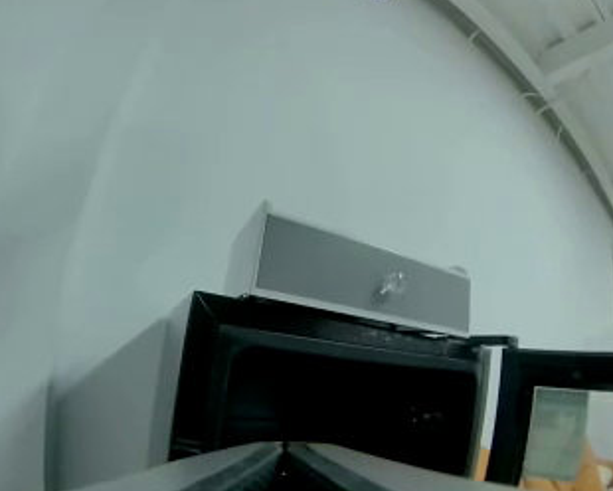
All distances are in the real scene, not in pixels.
[INFO] direct distance the spot at (339, 68)–the spot at (275, 280): 775mm
[INFO] direct distance the spot at (194, 193)–the spot at (428, 337): 452mm
[INFO] direct distance the spot at (89, 155)–the spot at (293, 242): 418mm
[INFO] closer to camera (the spot at (428, 337) vs the spot at (293, 242)): The spot at (293, 242)
